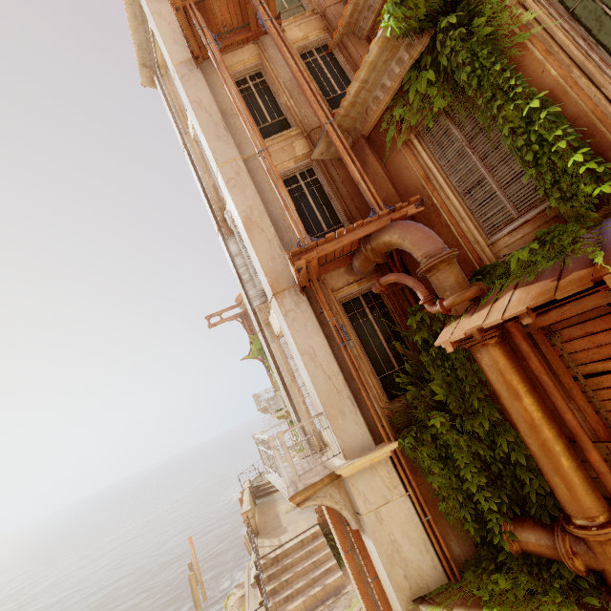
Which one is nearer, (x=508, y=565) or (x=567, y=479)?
(x=567, y=479)

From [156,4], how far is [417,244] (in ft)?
38.1

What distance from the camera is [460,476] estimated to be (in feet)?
18.0

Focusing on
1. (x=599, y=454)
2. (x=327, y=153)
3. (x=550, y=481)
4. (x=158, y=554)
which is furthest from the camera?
(x=158, y=554)

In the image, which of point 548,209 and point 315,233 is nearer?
point 548,209

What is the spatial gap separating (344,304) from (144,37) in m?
13.0

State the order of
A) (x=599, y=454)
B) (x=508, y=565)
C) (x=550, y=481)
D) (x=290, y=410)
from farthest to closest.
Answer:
(x=290, y=410), (x=508, y=565), (x=550, y=481), (x=599, y=454)

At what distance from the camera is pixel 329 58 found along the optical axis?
9.37 meters

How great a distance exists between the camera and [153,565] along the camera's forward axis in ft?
146

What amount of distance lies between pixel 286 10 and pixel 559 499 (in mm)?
14233

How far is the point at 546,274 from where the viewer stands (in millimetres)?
3797

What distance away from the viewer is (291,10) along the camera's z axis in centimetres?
996

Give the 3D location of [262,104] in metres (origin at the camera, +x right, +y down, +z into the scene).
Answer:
(-1.29, -5.97, 9.08)

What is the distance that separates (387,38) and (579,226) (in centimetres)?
446

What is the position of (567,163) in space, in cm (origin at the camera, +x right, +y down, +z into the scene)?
(343, -186, 400)

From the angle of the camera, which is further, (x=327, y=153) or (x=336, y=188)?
(x=336, y=188)

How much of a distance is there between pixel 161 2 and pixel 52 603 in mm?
77257

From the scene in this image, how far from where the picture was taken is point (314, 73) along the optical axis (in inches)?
365

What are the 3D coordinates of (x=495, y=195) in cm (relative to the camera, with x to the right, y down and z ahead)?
(322, -187, 519)

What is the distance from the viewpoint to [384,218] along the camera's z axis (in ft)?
19.1

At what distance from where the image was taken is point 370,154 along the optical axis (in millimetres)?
6512

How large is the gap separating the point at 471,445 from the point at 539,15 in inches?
262

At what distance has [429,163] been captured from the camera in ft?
19.3
